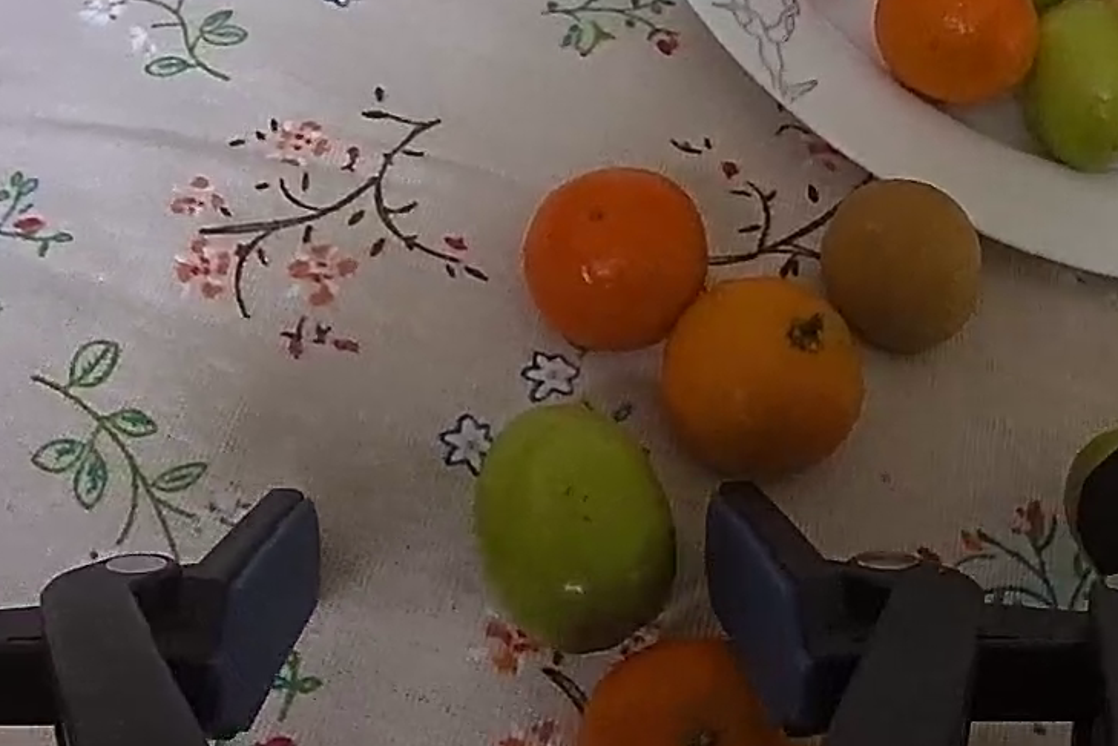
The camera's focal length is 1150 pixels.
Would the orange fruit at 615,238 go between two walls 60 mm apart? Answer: Yes
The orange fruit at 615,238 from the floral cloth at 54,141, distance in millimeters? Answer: 109 mm
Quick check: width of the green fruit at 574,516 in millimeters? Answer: 26 mm
